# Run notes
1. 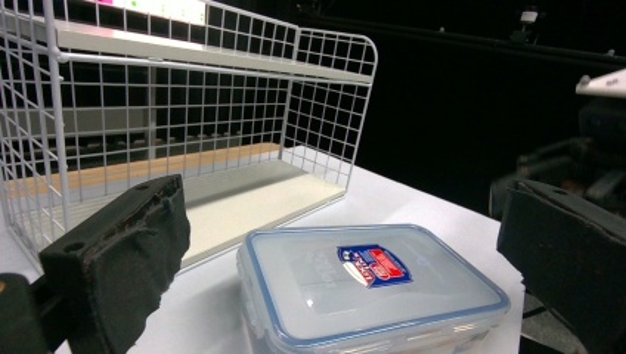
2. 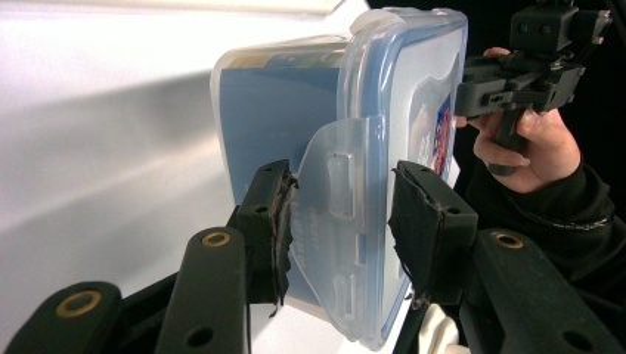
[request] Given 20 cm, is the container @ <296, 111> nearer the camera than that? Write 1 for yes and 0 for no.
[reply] 1
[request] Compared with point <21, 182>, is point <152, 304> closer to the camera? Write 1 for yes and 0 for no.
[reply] 1
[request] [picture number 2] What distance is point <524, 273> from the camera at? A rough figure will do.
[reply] 6 cm
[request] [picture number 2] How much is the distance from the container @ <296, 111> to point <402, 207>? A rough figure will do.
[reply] 5 cm
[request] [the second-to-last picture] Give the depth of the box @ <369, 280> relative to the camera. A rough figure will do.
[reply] 23 cm
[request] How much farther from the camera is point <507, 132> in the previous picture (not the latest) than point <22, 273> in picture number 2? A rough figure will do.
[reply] 99 cm
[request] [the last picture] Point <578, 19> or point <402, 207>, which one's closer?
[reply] point <402, 207>
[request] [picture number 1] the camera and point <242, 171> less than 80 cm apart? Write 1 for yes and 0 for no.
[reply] 1
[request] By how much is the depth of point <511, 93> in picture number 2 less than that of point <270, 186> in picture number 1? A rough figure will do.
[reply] 26 cm
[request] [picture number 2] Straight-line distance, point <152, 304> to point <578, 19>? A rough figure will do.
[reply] 33 cm
